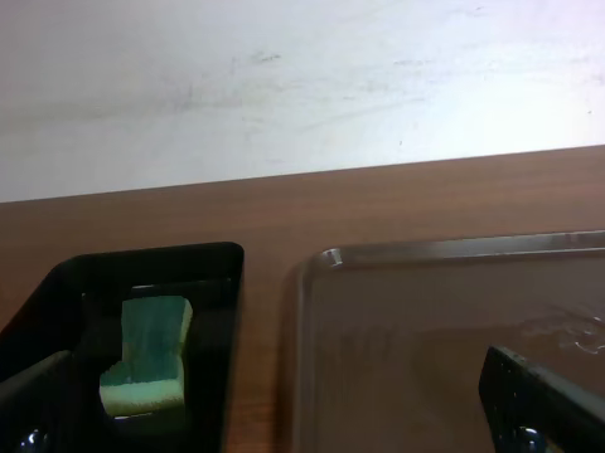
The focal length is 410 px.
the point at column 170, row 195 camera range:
601 mm
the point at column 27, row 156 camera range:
598 mm
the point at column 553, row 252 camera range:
403 mm
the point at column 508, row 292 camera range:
358 mm
